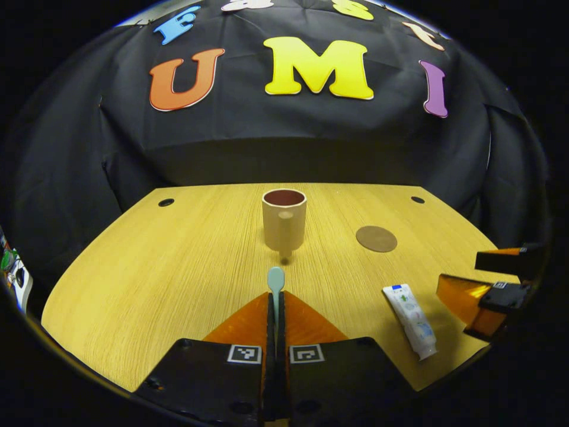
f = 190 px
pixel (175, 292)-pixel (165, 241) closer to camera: Pixel (175, 292).
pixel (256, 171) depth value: 22.7 inches.
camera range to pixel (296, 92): 17.8 inches.
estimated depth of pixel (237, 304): 8.7 inches.
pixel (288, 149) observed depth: 21.2 inches.
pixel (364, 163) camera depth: 22.5 inches.
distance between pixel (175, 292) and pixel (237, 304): 4.0 inches.
